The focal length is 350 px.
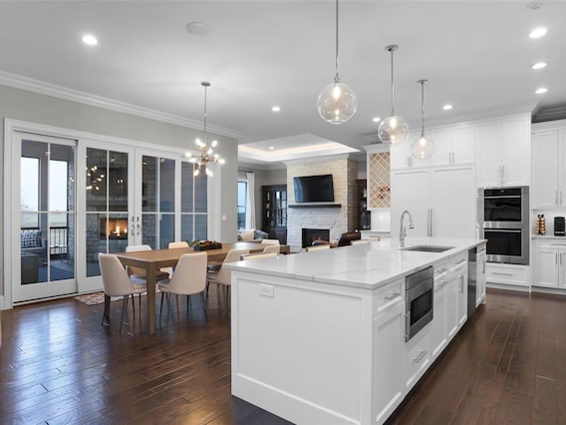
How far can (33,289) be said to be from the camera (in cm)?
454

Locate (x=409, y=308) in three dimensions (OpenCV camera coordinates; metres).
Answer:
(0.76, 0.58, 2.11)

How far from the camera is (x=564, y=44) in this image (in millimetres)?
3472

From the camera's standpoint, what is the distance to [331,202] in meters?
9.66

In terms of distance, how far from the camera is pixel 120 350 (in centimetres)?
299

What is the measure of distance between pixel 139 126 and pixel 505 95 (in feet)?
18.0

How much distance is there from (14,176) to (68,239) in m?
1.08

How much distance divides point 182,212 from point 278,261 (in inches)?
166

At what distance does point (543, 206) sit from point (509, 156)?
0.94 metres

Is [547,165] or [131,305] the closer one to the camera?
[131,305]

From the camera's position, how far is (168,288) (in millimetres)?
3583

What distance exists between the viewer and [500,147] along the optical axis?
18.5ft

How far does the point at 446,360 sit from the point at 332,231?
274 inches

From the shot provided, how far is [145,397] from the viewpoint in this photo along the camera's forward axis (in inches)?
87.5

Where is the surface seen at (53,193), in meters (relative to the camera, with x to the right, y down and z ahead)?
(-3.16, -0.27, 4.72)

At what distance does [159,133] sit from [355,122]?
136 inches

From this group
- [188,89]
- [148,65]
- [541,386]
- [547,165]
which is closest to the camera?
[541,386]

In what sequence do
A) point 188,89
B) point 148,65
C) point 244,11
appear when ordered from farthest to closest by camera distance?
point 188,89 > point 148,65 > point 244,11

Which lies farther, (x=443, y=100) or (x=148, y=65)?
(x=443, y=100)

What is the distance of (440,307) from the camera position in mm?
2812

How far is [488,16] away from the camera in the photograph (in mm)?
2981

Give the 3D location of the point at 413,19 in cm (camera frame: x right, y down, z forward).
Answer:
(112, -167, 302)

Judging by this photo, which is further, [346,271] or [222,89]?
[222,89]
